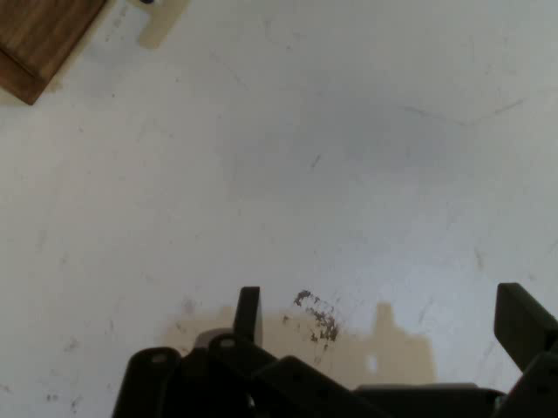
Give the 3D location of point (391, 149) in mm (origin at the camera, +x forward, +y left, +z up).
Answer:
(340, -72, 38)

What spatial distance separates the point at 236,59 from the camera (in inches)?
14.21

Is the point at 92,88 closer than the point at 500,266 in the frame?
No

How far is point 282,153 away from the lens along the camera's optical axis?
345 millimetres

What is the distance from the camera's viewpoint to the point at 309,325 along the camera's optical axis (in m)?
0.320

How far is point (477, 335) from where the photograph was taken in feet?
1.025

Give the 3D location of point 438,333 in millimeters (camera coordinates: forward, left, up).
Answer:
(314, -94, -75)

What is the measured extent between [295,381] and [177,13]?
324mm

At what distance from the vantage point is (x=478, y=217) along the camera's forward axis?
12.88 inches

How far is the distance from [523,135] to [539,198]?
0.041 m

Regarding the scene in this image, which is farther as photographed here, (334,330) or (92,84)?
(92,84)

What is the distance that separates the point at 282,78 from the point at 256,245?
4.50 inches

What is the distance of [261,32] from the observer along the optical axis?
36.4cm

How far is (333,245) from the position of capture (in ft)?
1.082

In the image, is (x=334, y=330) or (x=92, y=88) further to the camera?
(x=92, y=88)

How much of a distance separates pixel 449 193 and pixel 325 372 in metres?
0.134

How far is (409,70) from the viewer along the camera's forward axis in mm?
351

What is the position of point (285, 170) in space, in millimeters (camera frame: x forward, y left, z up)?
(342, -4, 25)

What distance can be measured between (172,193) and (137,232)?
0.033 metres

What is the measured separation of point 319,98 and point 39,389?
0.254 meters

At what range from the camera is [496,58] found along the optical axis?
0.348 m
